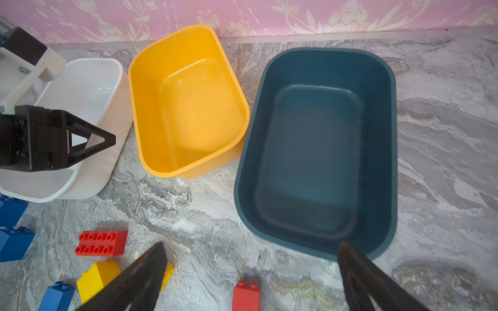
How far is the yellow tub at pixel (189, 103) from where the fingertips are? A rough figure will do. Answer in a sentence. The separation between the fingertips and the yellow tub measures 30 cm.
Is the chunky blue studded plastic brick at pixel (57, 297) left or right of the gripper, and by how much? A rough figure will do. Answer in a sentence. The off-center distance of the chunky blue studded plastic brick at pixel (57, 297) from the gripper centerline is 27 cm to the left.
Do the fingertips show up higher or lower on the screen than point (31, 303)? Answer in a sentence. In the photo, the fingertips appear higher than point (31, 303).
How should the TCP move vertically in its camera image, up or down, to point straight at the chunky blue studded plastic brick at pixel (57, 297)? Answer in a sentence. Judging by the wrist camera, the tool tip reaches alignment with the chunky blue studded plastic brick at pixel (57, 297) by moving down.
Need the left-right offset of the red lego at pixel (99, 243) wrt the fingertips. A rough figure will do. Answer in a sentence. The left-right offset of the red lego at pixel (99, 243) with respect to the end effector is 22 cm to the left.
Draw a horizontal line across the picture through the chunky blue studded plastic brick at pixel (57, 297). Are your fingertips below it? No.
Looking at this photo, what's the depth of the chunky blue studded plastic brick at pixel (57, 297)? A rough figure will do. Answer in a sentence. In camera coordinates, the chunky blue studded plastic brick at pixel (57, 297) has a depth of 25 cm.
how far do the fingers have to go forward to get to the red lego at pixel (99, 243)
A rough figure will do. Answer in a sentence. Looking down the gripper's axis, the fingertips are behind the red lego at pixel (99, 243) by 11 cm.
